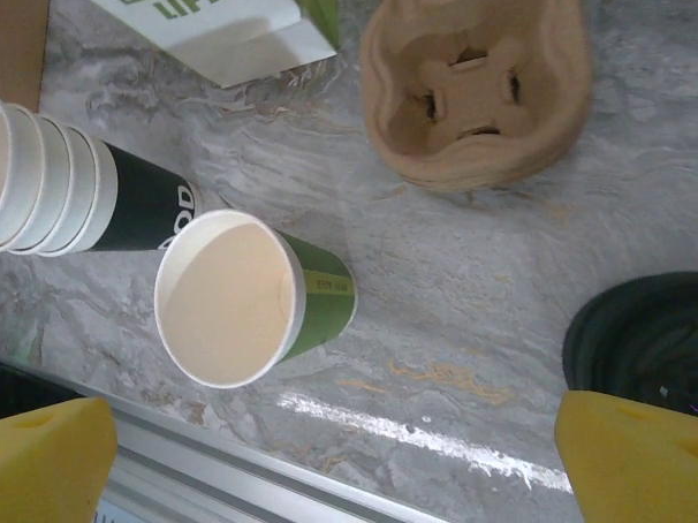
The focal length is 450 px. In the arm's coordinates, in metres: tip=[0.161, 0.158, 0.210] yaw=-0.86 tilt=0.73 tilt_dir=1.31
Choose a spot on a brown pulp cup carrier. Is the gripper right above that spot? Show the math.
Brown pulp cup carrier: pixel (476, 55)
Spot straight below the gripper: (485, 345)
Gap right in the image ≈ 0.012 m
Gap up in the image ≈ 0.164 m
Image right, in the arm's axes = (cos(yaw), sin(yaw)) = (cos(-0.86), sin(-0.86)) = (0.652, -0.758)
Image up, in the arm's axes = (-sin(yaw), cos(yaw)) = (0.758, 0.652)
Move = gap right × image right + gap up × image up = 0.012 × (0.652, -0.758) + 0.164 × (0.758, 0.652) = (0.132, 0.098) m
Target = tip + move = (0.161, 0.158) + (0.132, 0.098) = (0.293, 0.256) m
Length of the move = √(0.132² + 0.098²) = 0.164 m
Lined up (within 0.02 m)? 0.164 ≥ 0.02, so no
